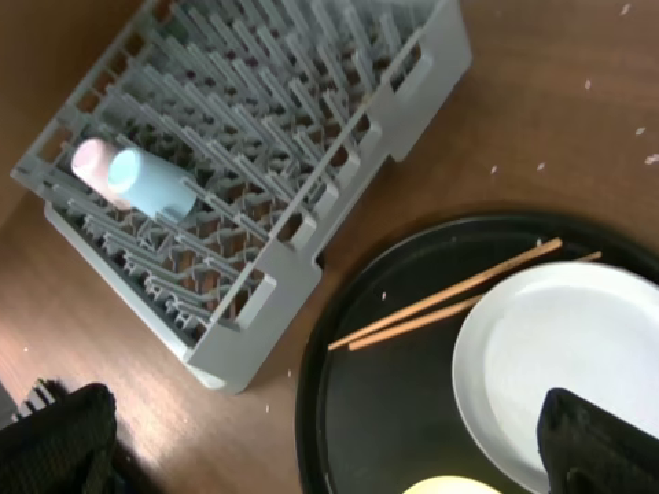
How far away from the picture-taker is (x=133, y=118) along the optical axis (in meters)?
0.70

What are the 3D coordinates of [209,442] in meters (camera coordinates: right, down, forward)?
(-0.128, 0.209, 0.472)

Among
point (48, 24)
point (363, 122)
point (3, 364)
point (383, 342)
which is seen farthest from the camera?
point (48, 24)

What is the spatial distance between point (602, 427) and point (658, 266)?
35.2cm

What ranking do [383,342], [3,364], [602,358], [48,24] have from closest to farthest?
[602,358]
[383,342]
[3,364]
[48,24]

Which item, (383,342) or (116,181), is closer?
(383,342)

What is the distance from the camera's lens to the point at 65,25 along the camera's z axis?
0.74 m

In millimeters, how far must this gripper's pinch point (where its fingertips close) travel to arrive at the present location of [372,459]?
348

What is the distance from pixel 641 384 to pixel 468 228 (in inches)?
7.43

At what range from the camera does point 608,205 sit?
1.341 ft

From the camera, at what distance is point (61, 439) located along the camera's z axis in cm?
7.6

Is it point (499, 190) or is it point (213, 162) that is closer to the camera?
point (499, 190)

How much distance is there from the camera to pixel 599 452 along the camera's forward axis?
0.07 meters

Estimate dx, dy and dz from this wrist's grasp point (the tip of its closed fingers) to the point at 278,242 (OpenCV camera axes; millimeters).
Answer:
(-48, -39, 328)

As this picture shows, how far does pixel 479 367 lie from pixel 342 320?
5.56 inches

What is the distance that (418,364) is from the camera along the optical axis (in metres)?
0.42

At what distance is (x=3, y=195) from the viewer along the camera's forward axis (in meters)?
0.78

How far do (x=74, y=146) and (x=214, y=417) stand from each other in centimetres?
48.6

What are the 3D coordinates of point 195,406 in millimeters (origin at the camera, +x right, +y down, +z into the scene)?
(-150, 179, 495)

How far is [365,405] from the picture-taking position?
0.42 metres

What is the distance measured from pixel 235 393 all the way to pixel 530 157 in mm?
394

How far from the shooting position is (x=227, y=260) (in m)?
0.53

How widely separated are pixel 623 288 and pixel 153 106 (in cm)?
66.4

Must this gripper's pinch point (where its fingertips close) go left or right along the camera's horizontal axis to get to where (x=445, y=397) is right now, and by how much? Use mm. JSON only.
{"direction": "right", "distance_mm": 105}

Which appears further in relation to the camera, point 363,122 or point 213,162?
point 213,162

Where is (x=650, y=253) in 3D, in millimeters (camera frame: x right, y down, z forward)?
(259, 5, 359)

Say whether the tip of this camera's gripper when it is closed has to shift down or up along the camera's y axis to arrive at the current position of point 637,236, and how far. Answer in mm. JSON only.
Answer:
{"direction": "up", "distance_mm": 44}
